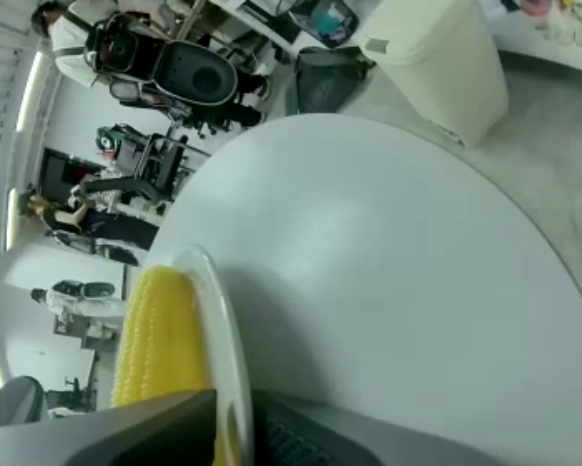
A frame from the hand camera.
What is the distance between the camera and pixel (78,366)? Give it in cm. Roughly is fine.
318 cm
Pixel (283,87) is how far from the camera? Give it in cm. Roughly is fine.
154 cm
How far is pixel (220,80) from me, looking through this camera? Give it in cm. Roughly is fine.
127 cm
camera to pixel (49,325) distance pls
Give it in cm. Roughly is fine.
285 cm
Estimate how far from the lens pixel (14,147) is. Give it in cm. Roughly is fine.
239 cm
100 cm — is pixel (20,297) closer than that to the camera? Reply YES or NO.
NO
